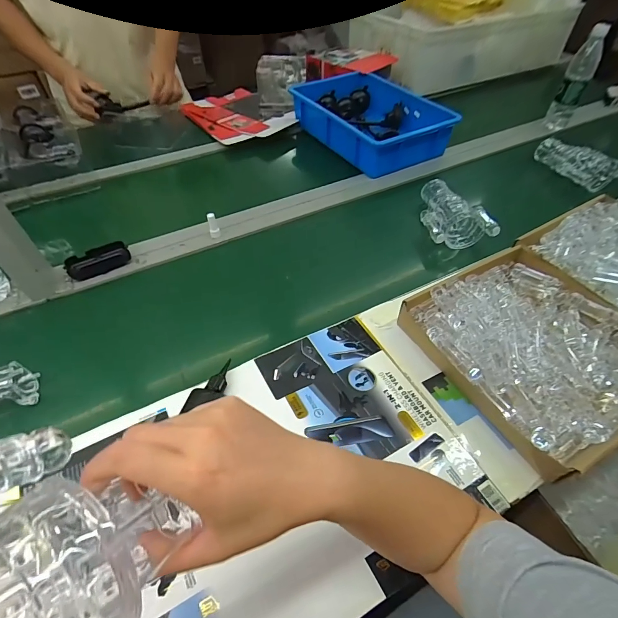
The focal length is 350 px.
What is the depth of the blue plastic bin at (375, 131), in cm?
96.7
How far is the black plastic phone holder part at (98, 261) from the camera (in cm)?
67.2
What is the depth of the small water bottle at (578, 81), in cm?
101.4
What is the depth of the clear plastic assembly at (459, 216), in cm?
74.9
